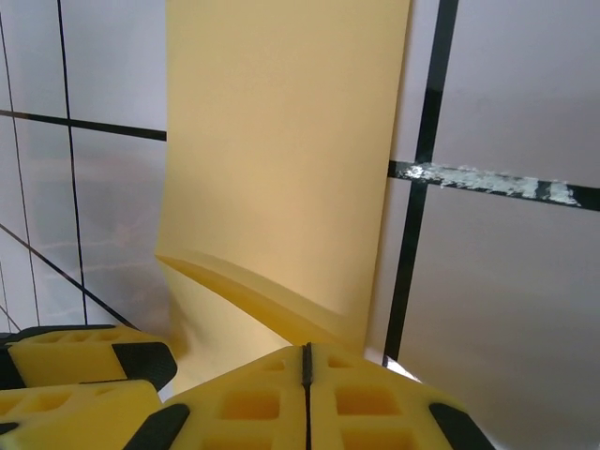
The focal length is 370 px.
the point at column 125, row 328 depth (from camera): 16.6 cm
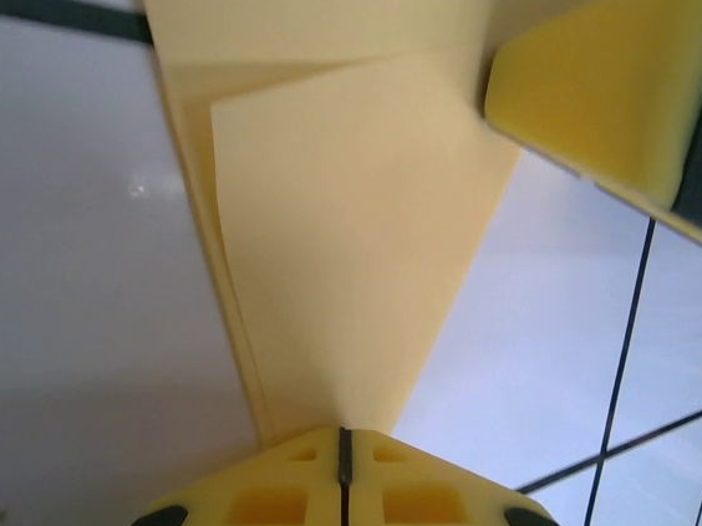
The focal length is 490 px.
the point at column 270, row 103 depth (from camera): 7.5 cm
